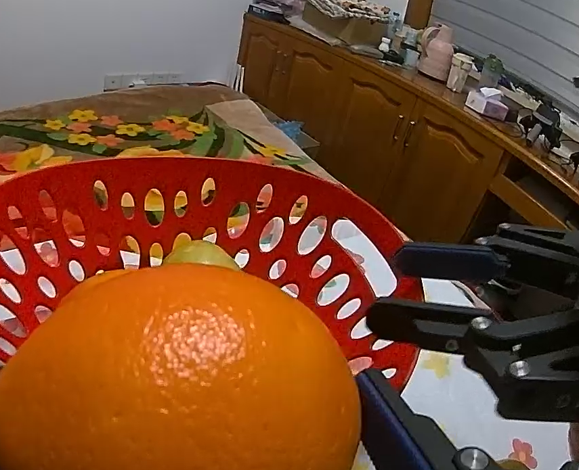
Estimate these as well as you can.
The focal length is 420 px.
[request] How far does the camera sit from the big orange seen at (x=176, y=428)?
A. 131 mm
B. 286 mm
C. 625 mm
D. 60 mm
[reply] D.
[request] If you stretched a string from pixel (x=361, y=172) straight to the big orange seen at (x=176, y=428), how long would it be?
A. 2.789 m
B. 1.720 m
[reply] B.
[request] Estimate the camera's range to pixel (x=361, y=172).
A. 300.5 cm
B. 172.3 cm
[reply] B.
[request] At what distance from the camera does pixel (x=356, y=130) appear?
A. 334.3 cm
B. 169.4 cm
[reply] B.
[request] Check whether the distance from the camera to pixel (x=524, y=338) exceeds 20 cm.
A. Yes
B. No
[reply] B.
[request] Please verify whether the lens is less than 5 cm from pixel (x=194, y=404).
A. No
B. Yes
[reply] A.
